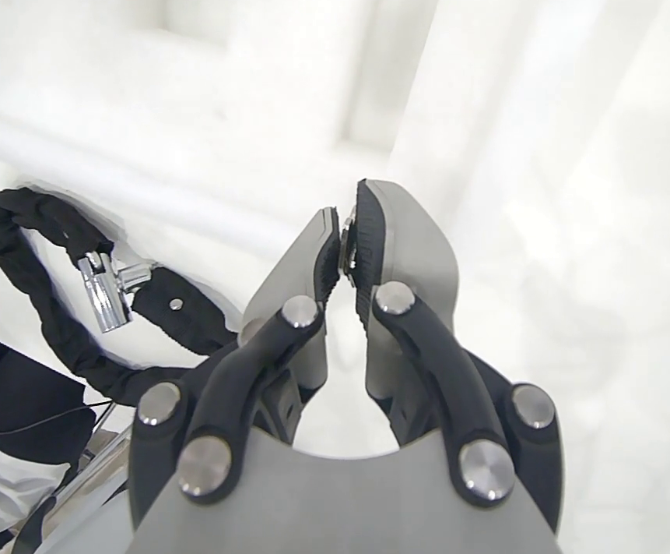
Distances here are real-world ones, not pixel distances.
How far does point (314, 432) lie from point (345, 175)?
248mm

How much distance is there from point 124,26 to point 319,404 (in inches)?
10.68

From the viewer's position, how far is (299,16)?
12.0 centimetres

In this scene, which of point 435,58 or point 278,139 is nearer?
point 435,58

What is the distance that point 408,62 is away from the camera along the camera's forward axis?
4.85 inches

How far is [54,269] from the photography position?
30.7 cm

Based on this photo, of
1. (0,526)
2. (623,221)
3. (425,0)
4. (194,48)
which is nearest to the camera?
(425,0)

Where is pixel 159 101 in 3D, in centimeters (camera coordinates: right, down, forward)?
(-7.7, -7.5, 15.4)

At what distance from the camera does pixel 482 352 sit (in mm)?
235

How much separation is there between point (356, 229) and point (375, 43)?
70 mm

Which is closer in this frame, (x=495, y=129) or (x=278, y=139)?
(x=495, y=129)

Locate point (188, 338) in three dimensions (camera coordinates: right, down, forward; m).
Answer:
(-0.096, 0.039, 0.258)

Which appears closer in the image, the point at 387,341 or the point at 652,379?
the point at 387,341

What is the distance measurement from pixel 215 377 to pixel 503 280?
0.169 m

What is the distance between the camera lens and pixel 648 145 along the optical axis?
0.140 metres

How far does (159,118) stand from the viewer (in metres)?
0.159

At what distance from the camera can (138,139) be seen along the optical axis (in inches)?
6.59

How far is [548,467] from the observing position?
0.065m

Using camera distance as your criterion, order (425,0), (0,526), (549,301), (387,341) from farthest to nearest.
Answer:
(0,526) > (549,301) > (425,0) > (387,341)

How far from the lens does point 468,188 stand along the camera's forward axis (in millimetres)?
136

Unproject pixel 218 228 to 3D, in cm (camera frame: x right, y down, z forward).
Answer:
(-5.6, -2.3, 17.8)

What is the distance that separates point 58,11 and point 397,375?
0.640ft

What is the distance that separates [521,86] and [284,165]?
0.097 metres
